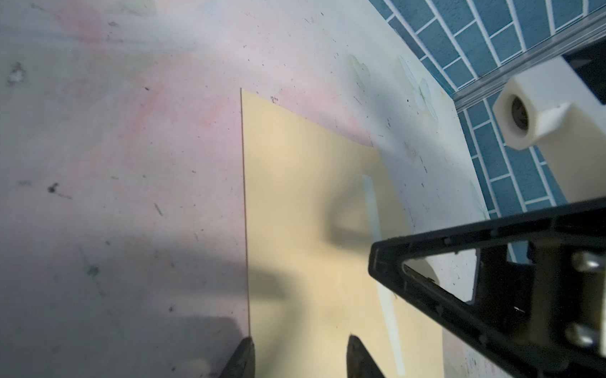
Find the depth of point (258,149). Give it in centimeters.
13.3 centimeters
Which sits closer to the camera, point (63,203) or point (410,116), in this frame?
point (63,203)
Which one is more in the foreground, point (445,60) or point (111,343)?
point (111,343)
Has point (279,58) got more than 30 centimeters of space between it and the camera?
no
